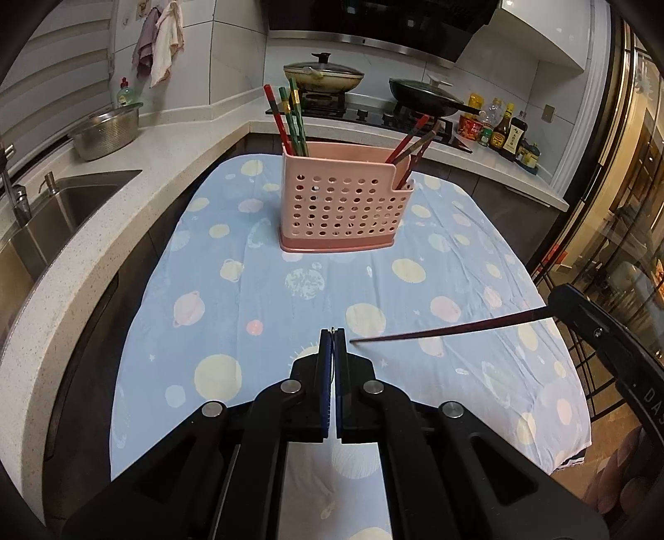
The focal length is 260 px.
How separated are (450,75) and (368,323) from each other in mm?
1344

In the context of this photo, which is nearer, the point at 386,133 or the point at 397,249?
the point at 397,249

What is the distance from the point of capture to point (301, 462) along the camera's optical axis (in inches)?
7.20

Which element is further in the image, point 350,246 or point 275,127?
point 275,127

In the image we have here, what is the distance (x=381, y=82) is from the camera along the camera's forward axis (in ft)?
3.302

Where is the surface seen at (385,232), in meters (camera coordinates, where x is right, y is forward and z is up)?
(0.082, 0.393, 0.057)

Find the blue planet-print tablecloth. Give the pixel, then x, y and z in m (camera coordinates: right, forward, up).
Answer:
[233,291], at (-0.125, 0.302, -0.028)

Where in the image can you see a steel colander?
(106, 131)

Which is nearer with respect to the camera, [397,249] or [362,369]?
[362,369]

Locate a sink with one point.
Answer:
[62,208]

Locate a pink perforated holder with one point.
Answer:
[340,204]

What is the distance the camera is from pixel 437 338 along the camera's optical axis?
0.300 m

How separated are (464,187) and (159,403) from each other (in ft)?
3.249

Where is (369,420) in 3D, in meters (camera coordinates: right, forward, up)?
(0.011, 0.068, -0.046)

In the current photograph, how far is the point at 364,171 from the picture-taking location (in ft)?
0.973

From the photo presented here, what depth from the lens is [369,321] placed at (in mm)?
305

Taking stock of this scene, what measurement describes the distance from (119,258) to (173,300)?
0.373ft

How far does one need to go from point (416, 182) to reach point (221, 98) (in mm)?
715

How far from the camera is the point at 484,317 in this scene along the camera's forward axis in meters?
0.333

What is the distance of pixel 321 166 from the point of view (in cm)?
27.9

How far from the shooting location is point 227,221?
1.288 ft
